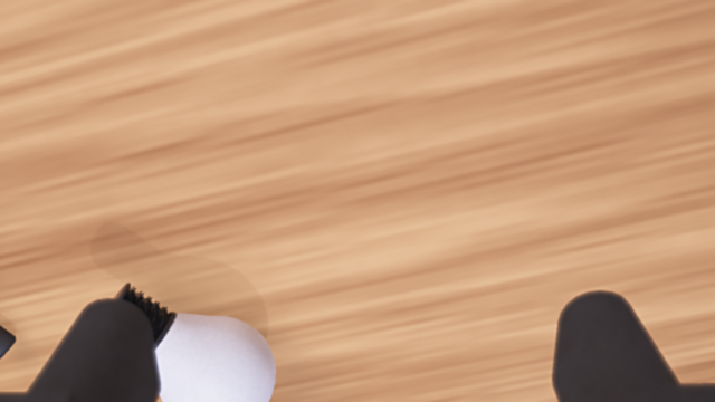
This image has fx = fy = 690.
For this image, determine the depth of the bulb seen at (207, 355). 0.194 m
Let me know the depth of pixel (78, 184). 0.202 m
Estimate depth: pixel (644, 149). 0.194 m
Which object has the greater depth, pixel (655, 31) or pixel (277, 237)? pixel (277, 237)
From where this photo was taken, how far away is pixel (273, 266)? 0.212 m
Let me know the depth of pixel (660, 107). 0.189 m
